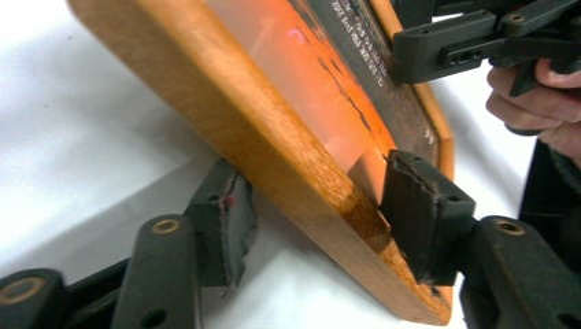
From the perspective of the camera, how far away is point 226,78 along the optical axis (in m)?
0.06

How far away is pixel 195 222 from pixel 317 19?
0.311ft

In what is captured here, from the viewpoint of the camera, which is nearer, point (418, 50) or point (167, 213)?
point (167, 213)

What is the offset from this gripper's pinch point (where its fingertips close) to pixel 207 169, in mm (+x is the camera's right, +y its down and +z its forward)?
(-42, -6, 2)

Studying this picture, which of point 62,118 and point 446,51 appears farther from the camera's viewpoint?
point 446,51

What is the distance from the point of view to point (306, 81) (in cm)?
11.0

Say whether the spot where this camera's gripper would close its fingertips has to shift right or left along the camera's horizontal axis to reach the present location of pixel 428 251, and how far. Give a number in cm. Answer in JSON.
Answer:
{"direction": "right", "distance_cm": 2.4}

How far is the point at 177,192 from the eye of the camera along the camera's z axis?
0.348 ft

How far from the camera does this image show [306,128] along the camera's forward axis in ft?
0.25

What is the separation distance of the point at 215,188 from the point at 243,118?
0.063 ft

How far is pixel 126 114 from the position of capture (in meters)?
0.11

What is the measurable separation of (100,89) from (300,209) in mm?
83

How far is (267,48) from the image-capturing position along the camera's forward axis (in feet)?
0.33

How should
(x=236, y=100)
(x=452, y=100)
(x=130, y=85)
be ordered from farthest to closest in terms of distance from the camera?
(x=452, y=100) > (x=130, y=85) > (x=236, y=100)

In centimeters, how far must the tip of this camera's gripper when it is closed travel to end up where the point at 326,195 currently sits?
3.6

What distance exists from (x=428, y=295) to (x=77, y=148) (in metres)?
0.14

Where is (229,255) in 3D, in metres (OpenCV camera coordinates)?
(-0.015, 0.022, 0.071)

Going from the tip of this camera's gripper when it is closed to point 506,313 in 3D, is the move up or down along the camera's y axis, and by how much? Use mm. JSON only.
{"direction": "down", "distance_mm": 19}

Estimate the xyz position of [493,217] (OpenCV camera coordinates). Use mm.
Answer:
(48, 12, 69)

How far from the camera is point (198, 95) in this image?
6.5 cm

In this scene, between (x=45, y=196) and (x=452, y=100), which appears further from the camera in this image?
(x=452, y=100)

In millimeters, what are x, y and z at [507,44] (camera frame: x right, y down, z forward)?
(99, -55, 135)

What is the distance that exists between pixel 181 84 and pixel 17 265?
0.07 metres

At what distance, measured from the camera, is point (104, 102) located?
10.4 centimetres

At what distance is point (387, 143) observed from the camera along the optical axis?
142 mm

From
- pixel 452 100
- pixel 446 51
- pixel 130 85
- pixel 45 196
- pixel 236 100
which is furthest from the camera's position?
pixel 452 100

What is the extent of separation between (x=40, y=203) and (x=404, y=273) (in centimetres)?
11.2
